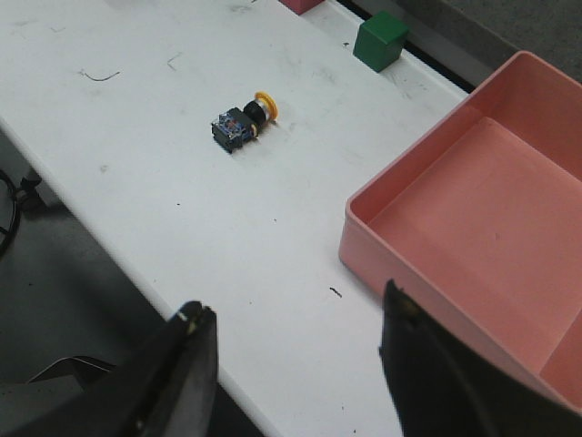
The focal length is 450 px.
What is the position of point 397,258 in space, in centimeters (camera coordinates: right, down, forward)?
(9.0, 4.1, 36.9)

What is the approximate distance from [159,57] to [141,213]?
0.765 feet

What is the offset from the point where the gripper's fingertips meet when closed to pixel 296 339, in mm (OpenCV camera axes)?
(4, 93, 310)

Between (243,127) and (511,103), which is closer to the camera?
(243,127)

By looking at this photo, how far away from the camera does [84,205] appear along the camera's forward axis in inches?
18.71

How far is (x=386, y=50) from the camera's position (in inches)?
23.04

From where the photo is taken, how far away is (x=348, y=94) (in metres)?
0.593

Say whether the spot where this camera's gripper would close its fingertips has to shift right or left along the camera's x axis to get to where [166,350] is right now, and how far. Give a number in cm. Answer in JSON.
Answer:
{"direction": "left", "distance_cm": 2.6}

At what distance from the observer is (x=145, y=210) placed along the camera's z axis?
47.9 cm

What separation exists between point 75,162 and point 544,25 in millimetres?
571

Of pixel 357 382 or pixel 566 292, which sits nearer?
pixel 357 382

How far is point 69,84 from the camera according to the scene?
0.553 metres

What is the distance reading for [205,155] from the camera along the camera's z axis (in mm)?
523

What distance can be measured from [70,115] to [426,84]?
1.489 feet

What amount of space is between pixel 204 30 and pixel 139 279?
0.367 meters

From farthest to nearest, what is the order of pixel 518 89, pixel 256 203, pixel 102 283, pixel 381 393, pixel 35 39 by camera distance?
pixel 102 283 → pixel 35 39 → pixel 518 89 → pixel 256 203 → pixel 381 393

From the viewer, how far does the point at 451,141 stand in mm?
535

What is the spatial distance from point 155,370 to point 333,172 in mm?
461

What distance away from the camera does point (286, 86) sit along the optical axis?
0.590 m

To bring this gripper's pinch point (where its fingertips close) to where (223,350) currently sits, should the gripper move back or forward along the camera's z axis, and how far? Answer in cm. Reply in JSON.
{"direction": "forward", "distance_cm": 29.9}

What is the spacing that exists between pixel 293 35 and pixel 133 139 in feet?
0.899

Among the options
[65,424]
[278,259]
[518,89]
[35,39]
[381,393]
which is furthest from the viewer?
[35,39]

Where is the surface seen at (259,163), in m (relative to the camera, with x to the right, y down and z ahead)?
(-0.034, -0.052, 0.525)

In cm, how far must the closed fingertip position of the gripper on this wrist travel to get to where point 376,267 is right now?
30.7

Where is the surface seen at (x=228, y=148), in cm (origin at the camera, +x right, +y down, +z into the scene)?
(-7.0, -6.9, 52.5)

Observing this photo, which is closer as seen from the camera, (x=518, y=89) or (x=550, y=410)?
(x=550, y=410)

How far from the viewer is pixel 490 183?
53.3 cm
